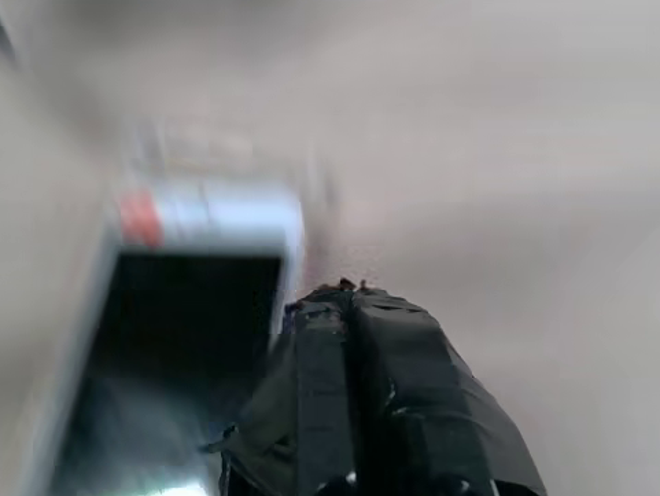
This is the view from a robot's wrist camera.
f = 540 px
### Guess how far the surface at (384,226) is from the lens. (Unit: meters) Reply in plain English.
In camera coordinates, the surface at (384,226) has a depth of 0.157 meters.

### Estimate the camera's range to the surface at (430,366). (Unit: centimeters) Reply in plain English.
The surface at (430,366) sits 6.6 centimeters from the camera.

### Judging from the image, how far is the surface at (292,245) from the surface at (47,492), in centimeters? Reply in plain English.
The surface at (47,492) lies at a distance from the surface at (292,245) of about 9.0 centimeters.

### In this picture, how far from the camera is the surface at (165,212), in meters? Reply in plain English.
The z-distance from the camera to the surface at (165,212) is 0.159 meters.

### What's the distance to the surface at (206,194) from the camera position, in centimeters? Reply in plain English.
The distance from the camera to the surface at (206,194) is 16.2 centimeters.

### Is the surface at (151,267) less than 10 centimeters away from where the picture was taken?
no

